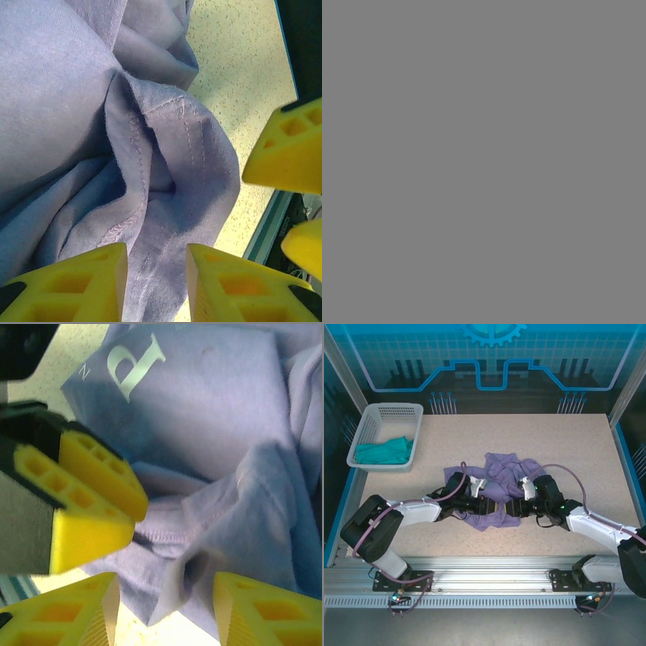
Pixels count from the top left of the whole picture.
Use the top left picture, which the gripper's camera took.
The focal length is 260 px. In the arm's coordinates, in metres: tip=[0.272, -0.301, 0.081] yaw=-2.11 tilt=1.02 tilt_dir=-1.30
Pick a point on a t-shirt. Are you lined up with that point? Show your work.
T-shirt: pixel (139, 174)
Going straight down, the gripper lands at: (60, 241)
Error right in the picture ≈ 0.008 m
Error up in the picture ≈ 0.032 m
Picture right, in the arm's axes = (cos(yaw), sin(yaw)) = (cos(-2.11), sin(-2.11)) = (-0.513, -0.858)
Picture up, in the arm's axes = (-sin(yaw), cos(yaw)) = (0.858, -0.513)
Move = error right × picture right + error up × picture up = 0.008 × (-0.513, -0.858) + 0.032 × (0.858, -0.513) = (0.023, -0.023) m
New position = tip + move = (0.272, -0.301) + (0.023, -0.023) = (0.295, -0.324) m
Distance to move = √(0.023² + (-0.023)²) = 0.033 m
Lined up (within 0.02 m)? 0.033 ≥ 0.02, so no
